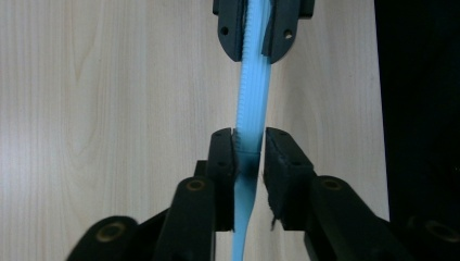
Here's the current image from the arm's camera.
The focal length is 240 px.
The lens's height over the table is 19.2 centimetres.
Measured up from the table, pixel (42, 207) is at 0.0 centimetres.
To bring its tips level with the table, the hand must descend 7.8 centimetres.
